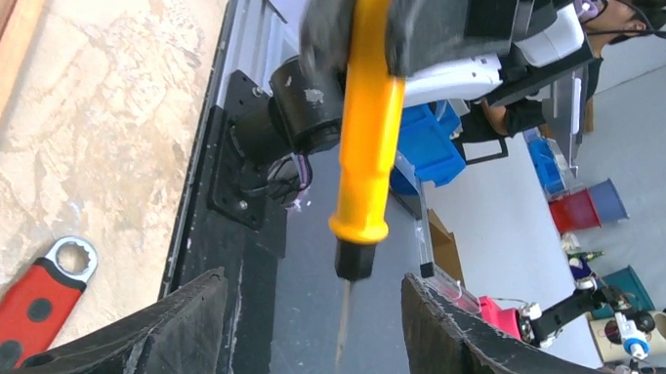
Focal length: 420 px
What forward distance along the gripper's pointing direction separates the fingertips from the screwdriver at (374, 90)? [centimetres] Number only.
1.7
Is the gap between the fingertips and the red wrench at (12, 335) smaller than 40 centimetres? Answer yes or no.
yes
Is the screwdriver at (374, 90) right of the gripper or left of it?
right
